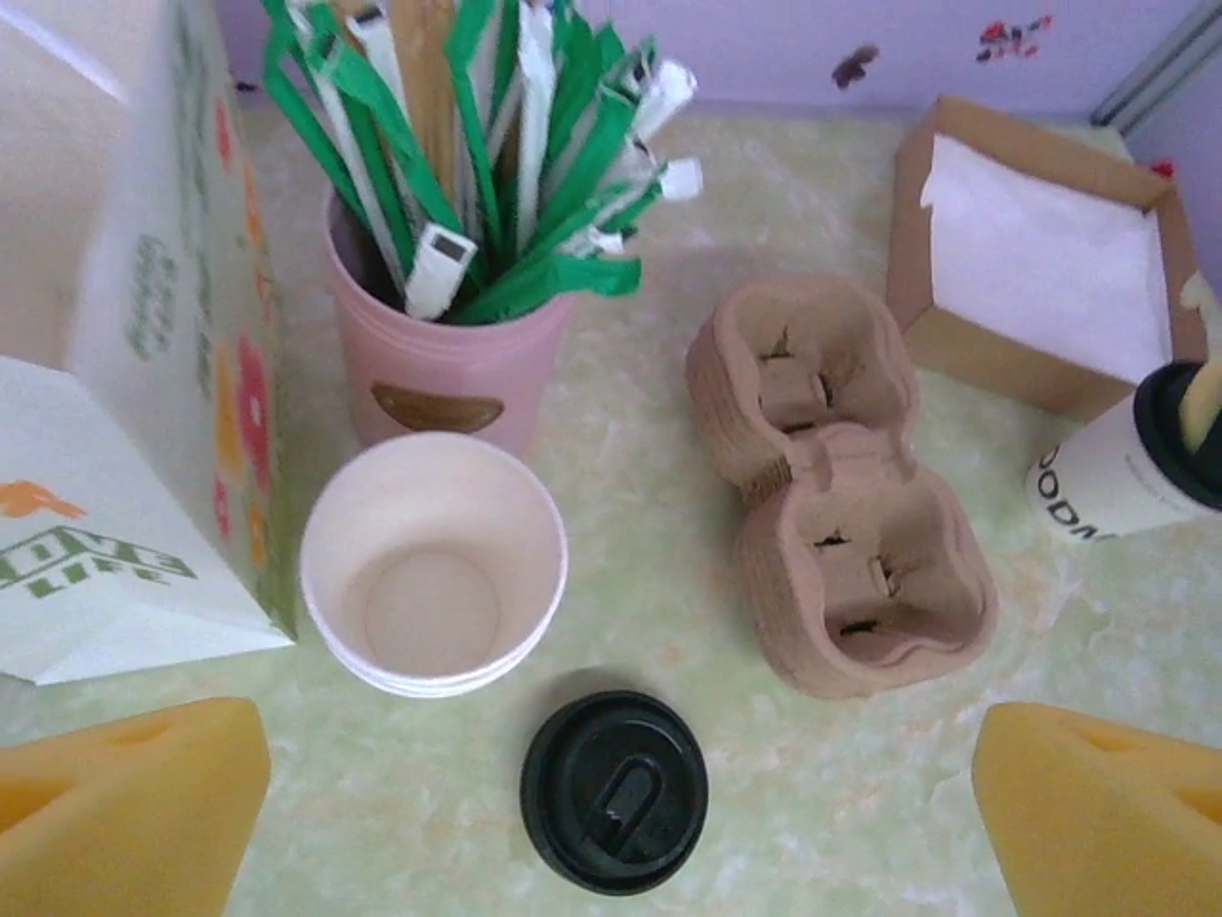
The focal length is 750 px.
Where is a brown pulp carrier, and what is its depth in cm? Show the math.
Location: (841, 516)
Edge pixels: (766, 282), (901, 686)
Apparent size = sqrt((901 - 766)^2 + (686 - 282)^2) = 426 px
True size ≈ 20.9 cm
Depth = focal length * true size / apparent size = 750 * 20.9 / 426 = 36.8 cm
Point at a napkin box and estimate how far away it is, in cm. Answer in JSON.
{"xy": [1032, 249], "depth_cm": 56.0}
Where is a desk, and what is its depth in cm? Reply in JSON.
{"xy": [631, 440], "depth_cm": 45.0}
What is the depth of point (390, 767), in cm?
35.0
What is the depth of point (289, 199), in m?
0.461
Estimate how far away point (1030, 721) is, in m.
0.083
